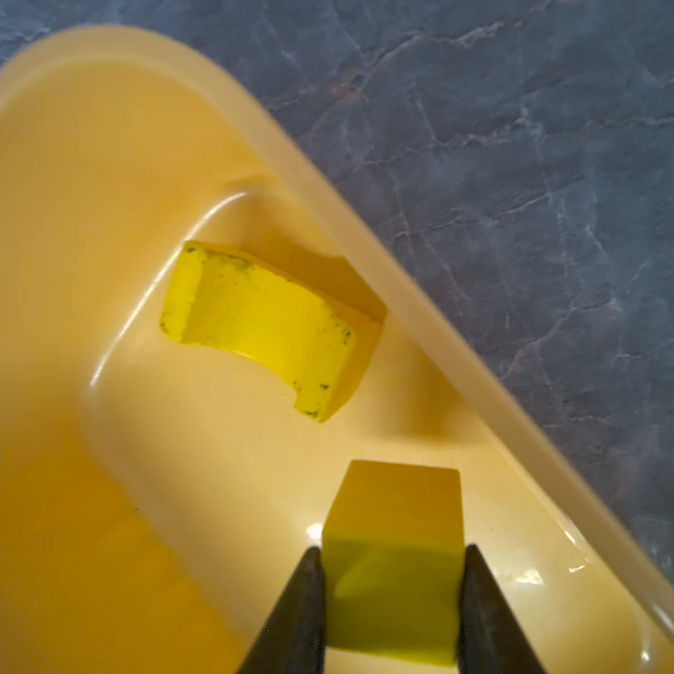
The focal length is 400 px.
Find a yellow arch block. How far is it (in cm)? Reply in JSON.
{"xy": [257, 322], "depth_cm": 11.6}
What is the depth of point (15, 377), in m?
0.13
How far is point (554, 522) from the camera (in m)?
0.13
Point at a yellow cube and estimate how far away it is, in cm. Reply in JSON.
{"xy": [396, 506], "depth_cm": 8.8}
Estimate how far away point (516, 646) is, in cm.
6.8
